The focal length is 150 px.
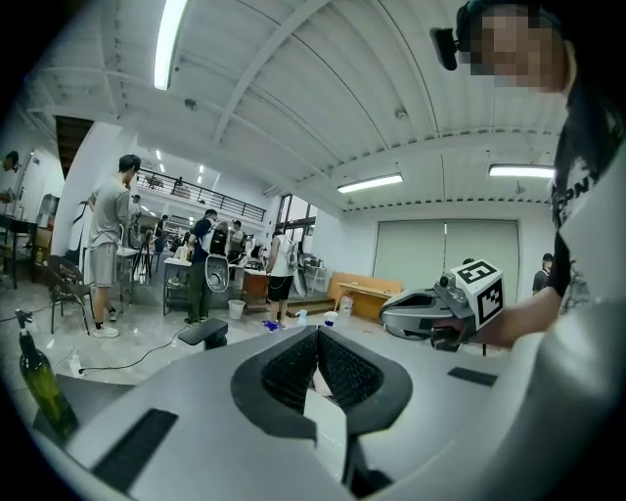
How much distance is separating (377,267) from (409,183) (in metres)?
2.239

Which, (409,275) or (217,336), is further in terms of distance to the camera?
(409,275)

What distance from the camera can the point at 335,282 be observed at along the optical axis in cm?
423.9

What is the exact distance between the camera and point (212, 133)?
1722 millimetres

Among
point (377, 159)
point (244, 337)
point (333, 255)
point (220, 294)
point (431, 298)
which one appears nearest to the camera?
point (431, 298)

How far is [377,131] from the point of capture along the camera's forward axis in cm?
152.4

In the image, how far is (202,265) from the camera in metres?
1.608

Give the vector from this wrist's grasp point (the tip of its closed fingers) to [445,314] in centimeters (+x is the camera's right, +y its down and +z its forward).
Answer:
(17.1, 3.2, 4.7)

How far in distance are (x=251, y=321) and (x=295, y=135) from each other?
116.71 inches

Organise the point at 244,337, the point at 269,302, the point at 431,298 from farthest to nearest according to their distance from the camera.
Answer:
1. the point at 269,302
2. the point at 244,337
3. the point at 431,298

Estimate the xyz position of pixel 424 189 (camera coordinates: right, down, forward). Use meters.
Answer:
(2.167, -1.276, 2.451)

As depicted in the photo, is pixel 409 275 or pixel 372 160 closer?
pixel 372 160

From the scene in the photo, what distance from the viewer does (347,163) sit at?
2304 mm

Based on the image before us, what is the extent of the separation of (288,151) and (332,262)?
3398 millimetres

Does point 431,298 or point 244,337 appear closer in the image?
point 431,298

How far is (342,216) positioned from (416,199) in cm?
226.2

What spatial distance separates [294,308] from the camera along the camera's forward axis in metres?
2.942

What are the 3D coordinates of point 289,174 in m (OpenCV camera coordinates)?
(-0.582, -1.703, 2.976)

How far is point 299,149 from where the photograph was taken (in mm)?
2155

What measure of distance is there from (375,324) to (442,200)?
3111 millimetres

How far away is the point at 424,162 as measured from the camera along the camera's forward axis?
1.784 metres

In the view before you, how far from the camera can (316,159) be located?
234.9cm

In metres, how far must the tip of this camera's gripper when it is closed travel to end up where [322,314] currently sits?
3.327

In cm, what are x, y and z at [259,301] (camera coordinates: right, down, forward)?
(-108.9, 95.4, 270.0)

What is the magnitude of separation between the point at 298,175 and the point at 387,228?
2.664 m

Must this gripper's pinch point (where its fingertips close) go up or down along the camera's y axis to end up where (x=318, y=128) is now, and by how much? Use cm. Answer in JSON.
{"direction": "up", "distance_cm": 175.4}

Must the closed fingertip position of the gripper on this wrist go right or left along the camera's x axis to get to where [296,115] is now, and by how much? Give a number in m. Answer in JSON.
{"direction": "left", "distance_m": 0.251}
